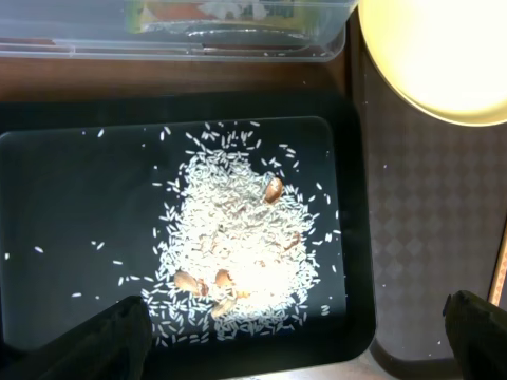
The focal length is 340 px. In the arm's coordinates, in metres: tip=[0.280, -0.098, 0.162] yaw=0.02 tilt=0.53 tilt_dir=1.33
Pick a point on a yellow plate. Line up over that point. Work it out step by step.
Yellow plate: pixel (469, 56)
Where the gripper would land: (260, 246)
Error right in the image ≈ 0.173 m
Error up in the image ≈ 0.159 m
Image right, in the arm's axes = (cos(yaw), sin(yaw)) = (cos(0.02), sin(0.02)) = (1.000, 0.020)
Image up, in the arm's axes = (-sin(yaw), cos(yaw)) = (-0.020, 1.000)
Move = error right * image right + error up * image up = 0.173 * (1.000, 0.020) + 0.159 * (-0.020, 1.000) = (0.170, 0.162) m
Target = tip + move = (0.280, -0.098) + (0.170, 0.162) = (0.450, 0.064) m
Distance to move = sqrt(0.170^2 + 0.162^2) = 0.235 m
Already lined up (within 0.02 m)? 0.235 >= 0.02, so no
